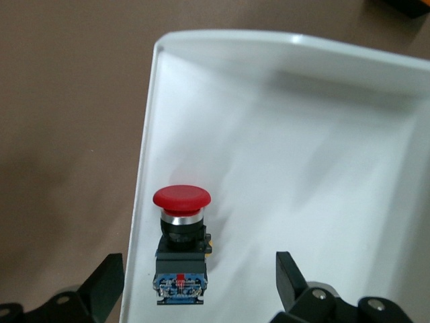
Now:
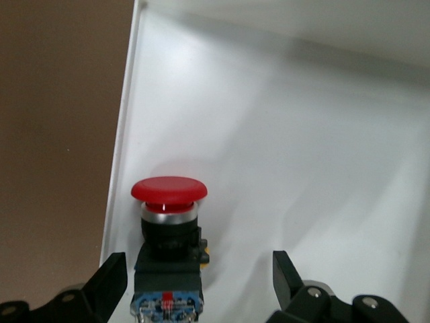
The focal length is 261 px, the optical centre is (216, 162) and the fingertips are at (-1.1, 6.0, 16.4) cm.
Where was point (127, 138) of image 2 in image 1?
[148, 155]
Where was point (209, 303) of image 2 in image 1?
[213, 282]
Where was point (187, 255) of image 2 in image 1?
[194, 247]
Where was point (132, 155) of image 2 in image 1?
[152, 168]
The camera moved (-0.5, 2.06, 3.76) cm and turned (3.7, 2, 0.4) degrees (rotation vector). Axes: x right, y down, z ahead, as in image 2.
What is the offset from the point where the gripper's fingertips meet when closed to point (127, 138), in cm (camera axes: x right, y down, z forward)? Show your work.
Match in image 1: (148, 155)
Lens distortion: small
Corrected for the turn = (148, 155) rotated by (-3.7, -2, -0.4) degrees = (138, 172)
Shift in y = 172 − 138 = 34 px
Pixels from centre = 172 − 162 = 10 px
Depth = (focal length × move down − pixels from centre × move ahead) / shift = (261 × 2.06 − 10 × 3.76) / 34 = (537.66 − 37.6) / 34 = 500.06 / 34 = 14.7 cm
Right of the camera = (x − centre x) × depth / focal length = (127 − 216) × 14.7 / 261 = -5.0 cm
Down from the camera = (y − centre y) × depth / focal length = (138 − 162) × 14.7 / 261 = -1.4 cm
Offset = (right, down, depth) − fingertips = (-5.0, -1.4, 14.7) − (-1.1, 6.0, 16.4) = (-3.9, -7.4, -1.7) cm
If I closed now, would that point be between the fingertips? no
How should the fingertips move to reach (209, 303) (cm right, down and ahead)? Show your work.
Match in image 1: (213, 282)
Lens distortion: small
Corrected for the turn = (213, 282) rotated by (-3.7, -2, -0.4) degrees = (205, 303)
Shift in x = 205 − 209 = -4 px, too small to triangulate
Depth ≈ 16.8 cm
Right of the camera = (x − centre x) × depth / focal length = (209 − 216) × 16.8 / 261 = -0.5 cm
Down from the camera = (y − centre y) × depth / focal length = (303 − 162) × 16.8 / 261 = 9.1 cm
Offset = (right, down, depth) − fingertips = (-0.5, 9.1, 16.8) − (-1.1, 6.0, 16.4) = (0.6, 3.1, 0.4) cm
If I closed now, would that point be between the fingertips? no
